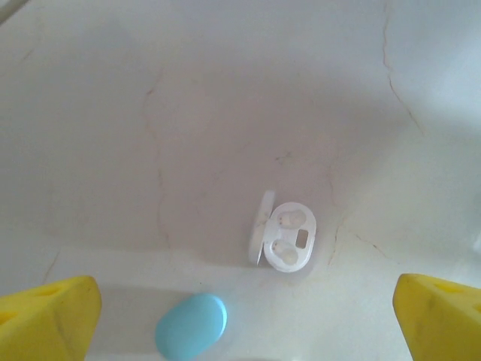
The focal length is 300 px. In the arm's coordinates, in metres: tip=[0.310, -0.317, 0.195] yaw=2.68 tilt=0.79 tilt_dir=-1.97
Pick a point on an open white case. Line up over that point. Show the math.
Open white case: at (288, 240)
Going straight down, the gripper lands at: (257, 287)
Offset right in the picture: about 0.027 m
Offset up in the picture: about 0.037 m
Picture right, in the arm's axes = (cos(yaw), sin(yaw)) = (cos(2.68), sin(2.68)) = (-0.895, 0.445)
Picture up, in the arm's axes = (-sin(yaw), cos(yaw)) = (-0.445, -0.895)
Move = offset right * picture right + offset up * picture up = 0.027 * (-0.895, 0.445) + 0.037 * (-0.445, -0.895) = (-0.041, -0.021) m
New position = tip + move = (0.310, -0.317) + (-0.041, -0.021) = (0.269, -0.338) m
Distance to move = sqrt((-0.041)^2 + (-0.021)^2) = 0.046 m
Lined up before the move (within 0.02 m)? 0.046 >= 0.02, so no
